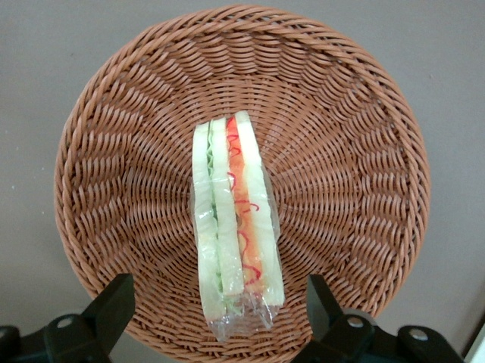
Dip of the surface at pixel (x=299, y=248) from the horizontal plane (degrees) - 2 degrees
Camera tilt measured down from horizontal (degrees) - 81 degrees
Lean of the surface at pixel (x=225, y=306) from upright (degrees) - 75 degrees
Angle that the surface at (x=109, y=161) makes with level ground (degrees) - 62 degrees
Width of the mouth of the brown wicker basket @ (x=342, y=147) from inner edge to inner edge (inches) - 10.5 inches
